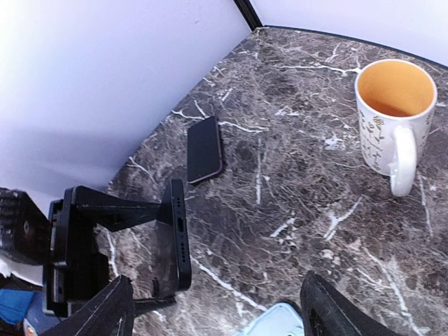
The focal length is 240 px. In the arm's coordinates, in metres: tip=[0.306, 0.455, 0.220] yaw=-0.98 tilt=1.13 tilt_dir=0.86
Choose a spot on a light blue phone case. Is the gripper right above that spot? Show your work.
Light blue phone case: at (281, 321)
Where the gripper would land: (305, 300)
Gap right in the picture ≈ -0.030 m
Gap up in the picture ≈ -0.022 m
Picture right, in the arm's axes = (cos(yaw), sin(yaw)) = (cos(-0.98), sin(-0.98)) = (0.557, -0.830)
Picture up, in the arm's axes = (-sin(yaw), cos(yaw)) = (0.830, 0.557)
Move = gap right × picture right + gap up × picture up = -0.030 × (0.557, -0.830) + (-0.022) × (0.830, 0.557) = (-0.035, 0.013) m
Target = tip + move = (0.306, 0.455) + (-0.035, 0.013) = (0.271, 0.468) m
Distance to move = √((-0.035)² + 0.013²) = 0.037 m
Lined up (within 0.02 m)? 0.037 ≥ 0.02, so no
